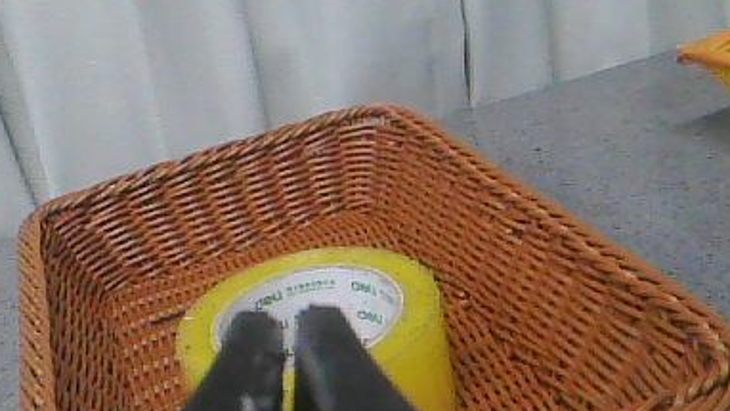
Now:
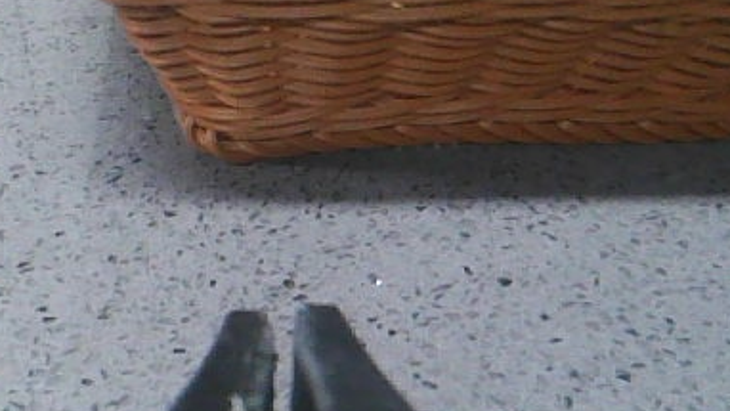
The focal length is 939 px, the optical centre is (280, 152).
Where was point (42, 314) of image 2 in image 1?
out of view
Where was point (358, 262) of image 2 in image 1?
out of view
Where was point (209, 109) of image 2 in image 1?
out of view
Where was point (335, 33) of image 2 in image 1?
out of view
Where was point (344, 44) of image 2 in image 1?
out of view
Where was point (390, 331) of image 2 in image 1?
out of view
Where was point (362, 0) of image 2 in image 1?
out of view
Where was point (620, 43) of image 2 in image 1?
out of view
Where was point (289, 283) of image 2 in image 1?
out of view
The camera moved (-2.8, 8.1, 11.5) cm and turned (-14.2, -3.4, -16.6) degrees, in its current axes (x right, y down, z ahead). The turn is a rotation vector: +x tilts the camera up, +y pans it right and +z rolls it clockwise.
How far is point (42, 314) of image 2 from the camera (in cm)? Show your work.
In image 1: out of view, so can't triangulate
Estimated depth ≈ 18.5 cm
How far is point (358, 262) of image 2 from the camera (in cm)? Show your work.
In image 1: out of view, so can't triangulate
Estimated depth ≈ 20.0 cm
